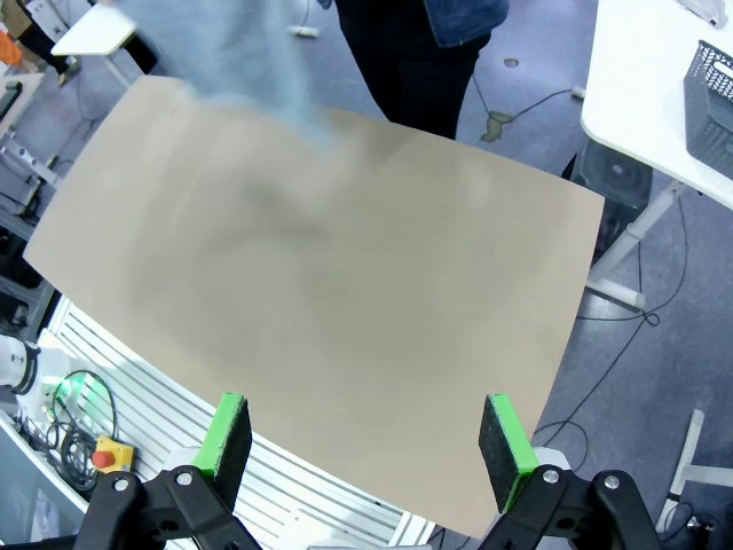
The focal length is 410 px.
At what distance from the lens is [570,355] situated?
139.1cm

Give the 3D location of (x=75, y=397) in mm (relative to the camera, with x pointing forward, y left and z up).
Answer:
(802, 711, -277)

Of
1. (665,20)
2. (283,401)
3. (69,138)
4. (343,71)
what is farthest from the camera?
(69,138)

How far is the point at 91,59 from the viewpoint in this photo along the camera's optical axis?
2.593 metres

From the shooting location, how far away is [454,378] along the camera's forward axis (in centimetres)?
58.7

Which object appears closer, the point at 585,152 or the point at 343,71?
the point at 585,152

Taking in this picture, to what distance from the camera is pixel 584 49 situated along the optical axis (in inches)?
74.06

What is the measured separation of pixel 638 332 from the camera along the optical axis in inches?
53.72

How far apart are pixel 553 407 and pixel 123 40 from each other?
2.008 meters

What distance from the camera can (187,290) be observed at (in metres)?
0.698

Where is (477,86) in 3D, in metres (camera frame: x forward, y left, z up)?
(1.872, -0.545, 0.981)

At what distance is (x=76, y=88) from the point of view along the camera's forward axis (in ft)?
8.100

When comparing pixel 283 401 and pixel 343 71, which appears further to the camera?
pixel 343 71

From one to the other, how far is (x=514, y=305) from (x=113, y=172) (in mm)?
910

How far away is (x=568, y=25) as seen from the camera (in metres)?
1.964

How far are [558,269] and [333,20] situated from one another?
7.614 ft

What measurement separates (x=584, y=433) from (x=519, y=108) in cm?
147.7

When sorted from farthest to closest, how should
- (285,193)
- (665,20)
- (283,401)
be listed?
(665,20) → (285,193) → (283,401)

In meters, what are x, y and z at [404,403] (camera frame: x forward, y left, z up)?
(0.586, -0.053, -0.176)

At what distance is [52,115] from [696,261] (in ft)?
14.022

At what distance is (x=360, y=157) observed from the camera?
2.415 feet

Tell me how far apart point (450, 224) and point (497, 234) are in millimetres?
79
